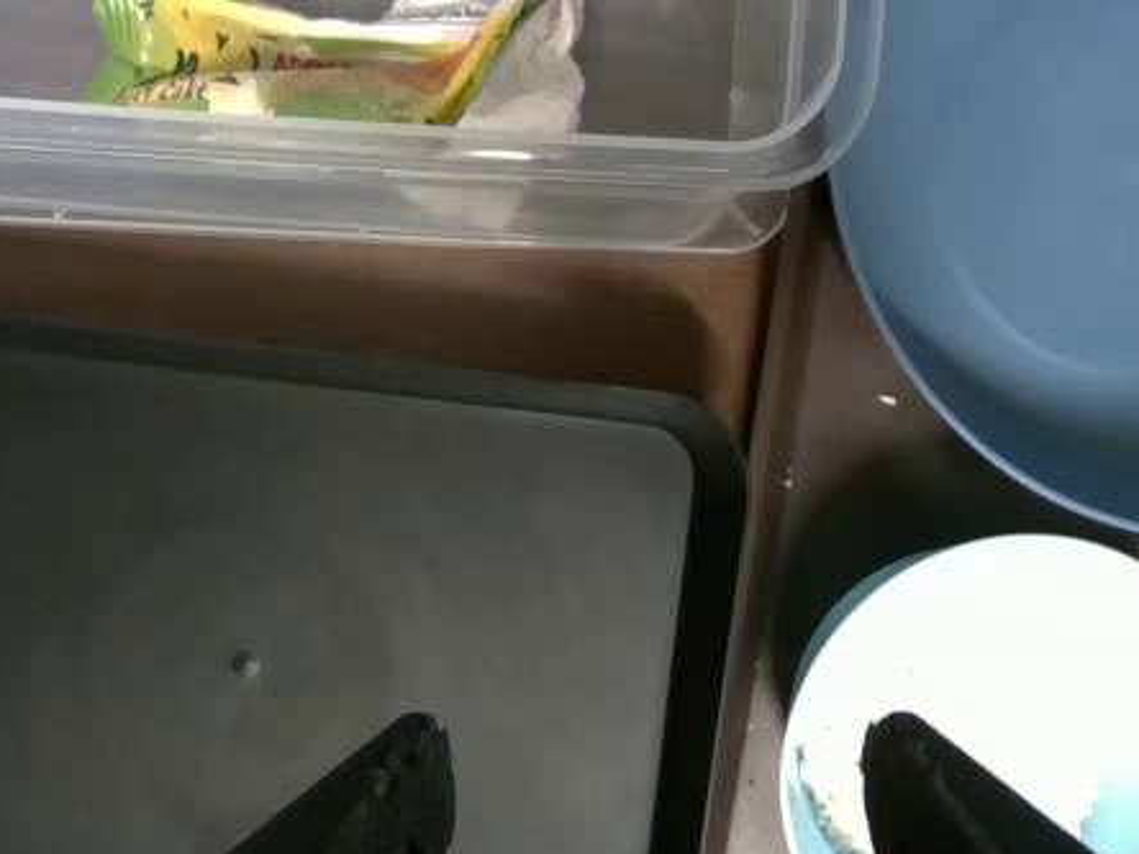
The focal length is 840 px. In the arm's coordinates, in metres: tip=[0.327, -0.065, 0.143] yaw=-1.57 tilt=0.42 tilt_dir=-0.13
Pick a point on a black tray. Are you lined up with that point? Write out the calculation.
Black tray: at (137, 509)
Where the gripper would land: (619, 558)
Error right in the image ≈ -0.138 m
Error up in the image ≈ 0.013 m
Image right, in the arm's axes = (cos(yaw), sin(yaw)) = (cos(-1.57), sin(-1.57)) = (0.001, -1.000)
Image up, in the arm's axes = (-sin(yaw), cos(yaw)) = (1.000, 0.001)
Move = error right × image right + error up × image up = -0.138 × (0.001, -1.000) + 0.013 × (1.000, 0.001) = (0.013, 0.138) m
Target = tip + move = (0.327, -0.065) + (0.013, 0.138) = (0.340, 0.073) m
Distance to move = √(0.013² + 0.138²) = 0.139 m
Lined up (within 0.02 m)? 0.139 ≥ 0.02, so no
